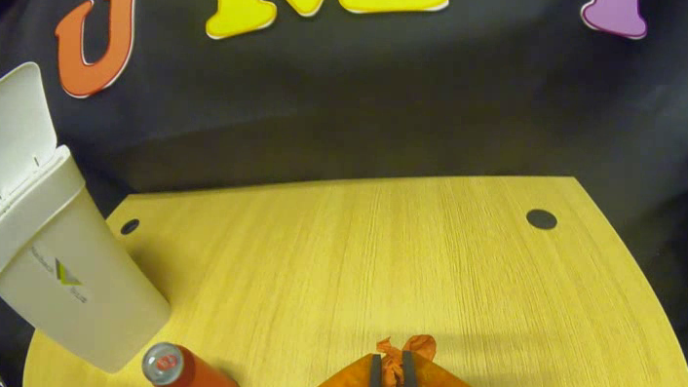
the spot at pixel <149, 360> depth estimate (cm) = 21.9
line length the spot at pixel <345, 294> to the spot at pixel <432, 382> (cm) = 30.8
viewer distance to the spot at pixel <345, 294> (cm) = 39.3
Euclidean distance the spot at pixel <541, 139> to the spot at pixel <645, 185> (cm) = 31.5
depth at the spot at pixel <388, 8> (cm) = 36.7
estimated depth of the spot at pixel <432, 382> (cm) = 9.4
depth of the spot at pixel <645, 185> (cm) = 44.7
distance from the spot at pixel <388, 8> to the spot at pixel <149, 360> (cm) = 55.5
